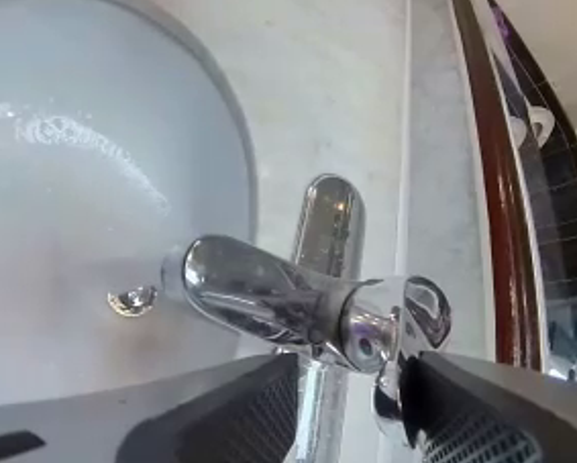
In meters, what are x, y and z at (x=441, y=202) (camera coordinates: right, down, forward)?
(0.150, -0.027, 0.275)

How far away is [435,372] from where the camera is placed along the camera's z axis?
0.287 feet

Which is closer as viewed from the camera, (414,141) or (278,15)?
(278,15)

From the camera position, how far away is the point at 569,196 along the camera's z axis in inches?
46.22

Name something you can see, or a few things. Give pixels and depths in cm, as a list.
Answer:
- faucet (294, 298): 14.6 cm

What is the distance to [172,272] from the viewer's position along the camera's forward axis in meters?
0.11

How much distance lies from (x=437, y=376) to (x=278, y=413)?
0.06 metres

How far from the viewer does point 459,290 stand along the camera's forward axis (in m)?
0.23

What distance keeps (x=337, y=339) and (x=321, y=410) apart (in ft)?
0.31

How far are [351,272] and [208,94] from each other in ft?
0.65

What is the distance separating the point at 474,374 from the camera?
0.08 m

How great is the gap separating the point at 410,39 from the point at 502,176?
37.2 cm

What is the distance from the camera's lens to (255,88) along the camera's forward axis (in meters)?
0.26

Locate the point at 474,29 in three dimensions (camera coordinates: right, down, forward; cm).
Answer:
(24.4, -27.7, 31.2)

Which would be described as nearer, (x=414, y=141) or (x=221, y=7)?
(x=221, y=7)

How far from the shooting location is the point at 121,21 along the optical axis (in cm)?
22.5

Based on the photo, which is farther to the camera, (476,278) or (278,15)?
(278,15)

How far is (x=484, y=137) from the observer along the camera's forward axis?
24.7cm
